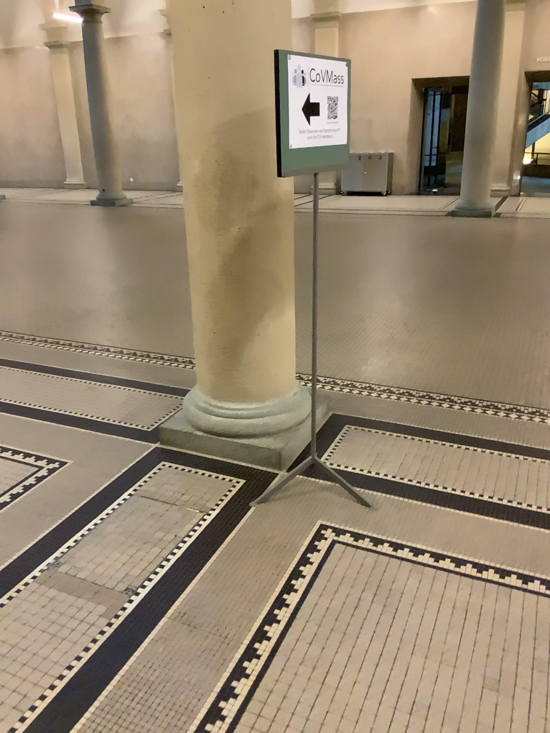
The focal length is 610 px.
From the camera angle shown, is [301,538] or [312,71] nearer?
[312,71]

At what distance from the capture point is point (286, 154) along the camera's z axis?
2.15 meters

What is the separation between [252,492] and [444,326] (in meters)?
2.78

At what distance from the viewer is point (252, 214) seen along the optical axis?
2.79 m

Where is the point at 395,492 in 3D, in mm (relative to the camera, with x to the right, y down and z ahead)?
(556, 613, 2781)

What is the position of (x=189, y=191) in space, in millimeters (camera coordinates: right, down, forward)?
(-389, -766, 2793)

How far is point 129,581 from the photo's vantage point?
2.27 metres

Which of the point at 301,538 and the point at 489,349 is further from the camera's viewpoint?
the point at 489,349

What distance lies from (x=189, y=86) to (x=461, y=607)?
7.68 feet

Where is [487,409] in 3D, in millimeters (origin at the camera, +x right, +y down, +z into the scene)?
(1242, 297, 3543)

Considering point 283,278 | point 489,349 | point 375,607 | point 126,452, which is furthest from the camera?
point 489,349

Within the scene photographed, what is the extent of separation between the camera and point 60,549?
8.02ft

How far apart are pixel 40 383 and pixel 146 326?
114cm

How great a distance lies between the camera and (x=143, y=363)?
4.36m

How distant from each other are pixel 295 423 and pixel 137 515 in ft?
3.10

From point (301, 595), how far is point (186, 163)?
1.89m

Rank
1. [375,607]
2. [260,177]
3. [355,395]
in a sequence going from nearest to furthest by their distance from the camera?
[375,607], [260,177], [355,395]

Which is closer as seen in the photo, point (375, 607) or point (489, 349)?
point (375, 607)

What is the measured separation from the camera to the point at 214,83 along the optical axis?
2605mm

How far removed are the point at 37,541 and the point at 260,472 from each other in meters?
1.04

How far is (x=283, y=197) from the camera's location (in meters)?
2.84

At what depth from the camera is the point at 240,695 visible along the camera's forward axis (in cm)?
180

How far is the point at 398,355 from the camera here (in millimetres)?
4465
